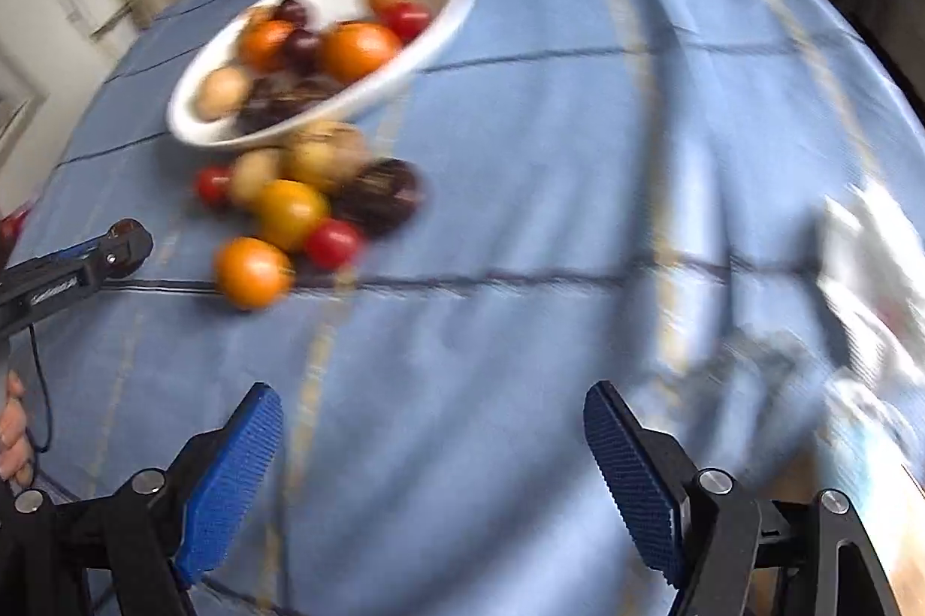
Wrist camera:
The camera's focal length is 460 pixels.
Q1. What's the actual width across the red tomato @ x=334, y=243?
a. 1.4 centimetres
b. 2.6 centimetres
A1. b.

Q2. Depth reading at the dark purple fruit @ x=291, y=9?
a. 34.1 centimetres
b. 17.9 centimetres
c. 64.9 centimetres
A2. a.

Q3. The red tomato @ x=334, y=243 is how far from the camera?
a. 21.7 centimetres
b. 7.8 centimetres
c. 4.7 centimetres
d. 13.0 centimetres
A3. a.

